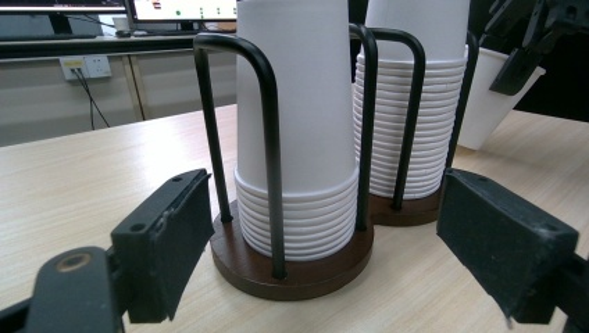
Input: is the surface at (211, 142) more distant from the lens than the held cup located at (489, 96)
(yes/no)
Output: No.
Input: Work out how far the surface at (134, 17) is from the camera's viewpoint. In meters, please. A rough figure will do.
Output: Roughly 1.61 m from the viewpoint.
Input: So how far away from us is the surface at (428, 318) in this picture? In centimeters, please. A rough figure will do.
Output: Around 15 cm.
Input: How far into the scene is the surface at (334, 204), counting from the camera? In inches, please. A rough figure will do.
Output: I'd say 6 in.
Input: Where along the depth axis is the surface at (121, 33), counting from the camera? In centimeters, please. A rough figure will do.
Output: It's roughly 143 cm from the lens.
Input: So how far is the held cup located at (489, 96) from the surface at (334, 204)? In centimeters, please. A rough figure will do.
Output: Straight line: 22 cm.
